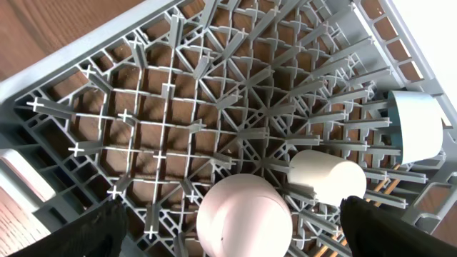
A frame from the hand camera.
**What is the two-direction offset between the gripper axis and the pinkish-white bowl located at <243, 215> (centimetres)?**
right: 1.5 centimetres and down: 12.5 centimetres

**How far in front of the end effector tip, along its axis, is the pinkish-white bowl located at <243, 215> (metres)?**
approx. 0.116 metres

